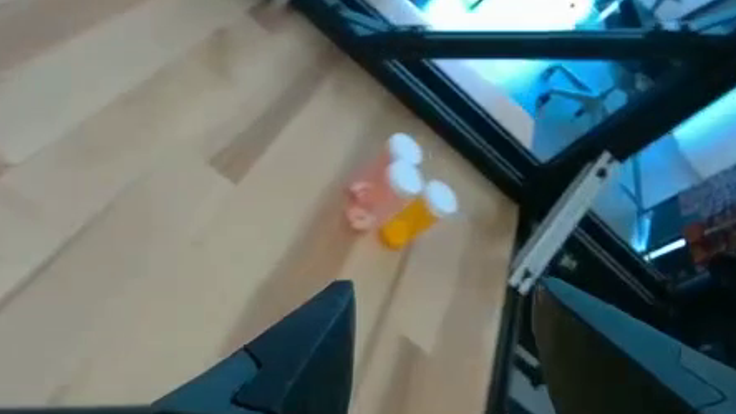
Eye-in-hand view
Range to pixel (622, 103)?
(1) 47.5 cm
(2) 89.0 cm
1
Range to pixel (22, 350)?
(1) 23.6 cm
(2) 14.9 cm
(3) 37.3 cm
(4) 9.4 cm
1
Range to pixel (652, 173)?
(1) 2193.1 cm
(2) 617.0 cm
(3) 327.2 cm
(4) 1163.2 cm
3
